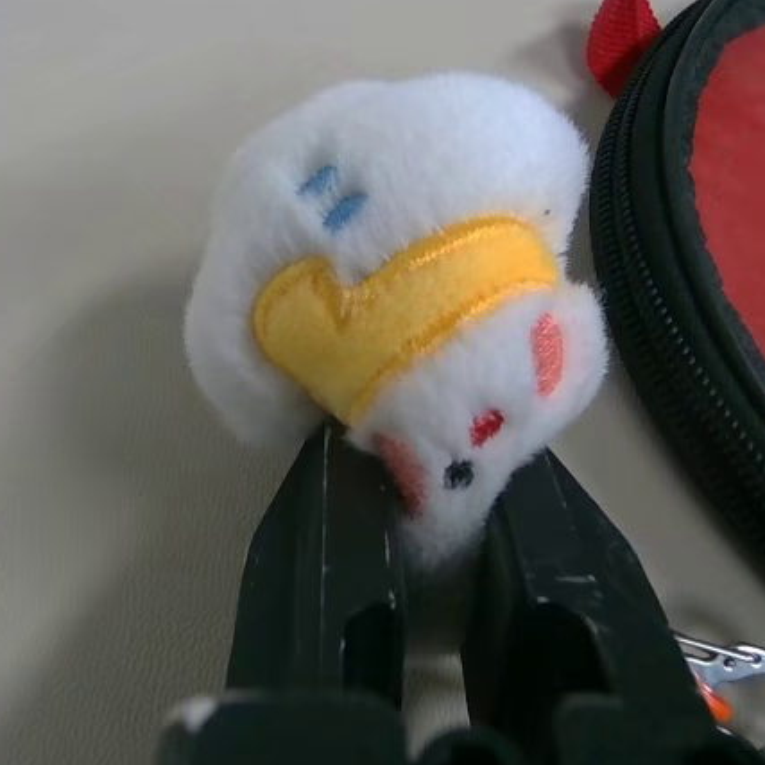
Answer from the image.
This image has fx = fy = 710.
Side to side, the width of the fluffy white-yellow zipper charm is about 4.5 centimeters.
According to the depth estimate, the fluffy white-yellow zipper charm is 6.7 centimeters from the camera.
